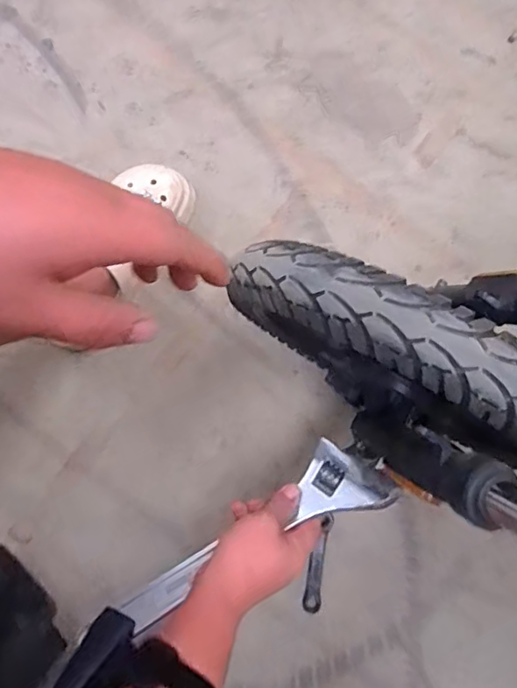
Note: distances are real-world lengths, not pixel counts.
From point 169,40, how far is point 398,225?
0.440m

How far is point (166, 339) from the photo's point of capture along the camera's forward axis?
2.552 ft

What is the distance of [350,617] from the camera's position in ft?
2.375

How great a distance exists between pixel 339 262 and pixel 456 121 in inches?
19.95

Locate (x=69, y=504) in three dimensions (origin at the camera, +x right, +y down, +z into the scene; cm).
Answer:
(-23.6, 19.8, 76.3)

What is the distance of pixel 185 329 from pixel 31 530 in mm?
311

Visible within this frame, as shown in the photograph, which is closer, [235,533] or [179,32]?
[235,533]

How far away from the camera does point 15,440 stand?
30.50 inches

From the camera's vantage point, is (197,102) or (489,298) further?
(197,102)

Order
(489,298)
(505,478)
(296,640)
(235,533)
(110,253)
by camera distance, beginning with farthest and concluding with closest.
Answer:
(296,640) > (235,533) > (489,298) > (505,478) > (110,253)

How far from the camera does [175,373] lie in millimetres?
774

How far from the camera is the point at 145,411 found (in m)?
0.769

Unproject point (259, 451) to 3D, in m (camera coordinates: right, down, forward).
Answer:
(0.005, 0.135, 0.751)

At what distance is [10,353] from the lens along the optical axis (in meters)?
0.763

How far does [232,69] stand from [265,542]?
2.101 ft

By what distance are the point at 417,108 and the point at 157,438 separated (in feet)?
1.963

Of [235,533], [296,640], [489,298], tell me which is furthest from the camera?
[296,640]

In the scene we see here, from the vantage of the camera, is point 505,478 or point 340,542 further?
point 340,542

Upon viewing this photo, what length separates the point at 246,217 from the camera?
0.765 m

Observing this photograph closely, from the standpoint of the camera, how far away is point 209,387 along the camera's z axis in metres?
0.771

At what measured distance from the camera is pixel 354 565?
2.449 ft

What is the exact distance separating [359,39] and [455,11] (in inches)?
6.12

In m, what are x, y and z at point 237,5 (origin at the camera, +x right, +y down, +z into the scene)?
(-0.033, -0.521, 0.795)
